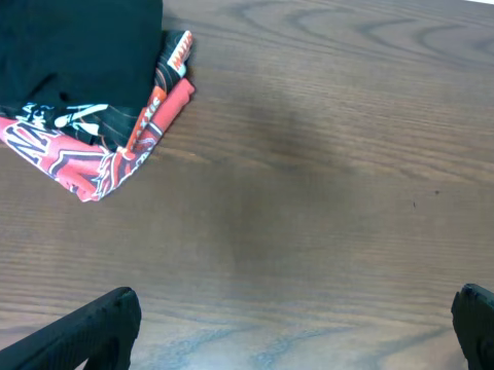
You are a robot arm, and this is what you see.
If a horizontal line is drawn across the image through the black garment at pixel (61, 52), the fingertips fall below it.
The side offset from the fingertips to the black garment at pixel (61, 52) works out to 8.8 inches left.
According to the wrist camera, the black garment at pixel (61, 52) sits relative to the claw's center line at 1.9 inches up.
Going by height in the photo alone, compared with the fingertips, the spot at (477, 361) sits lower.
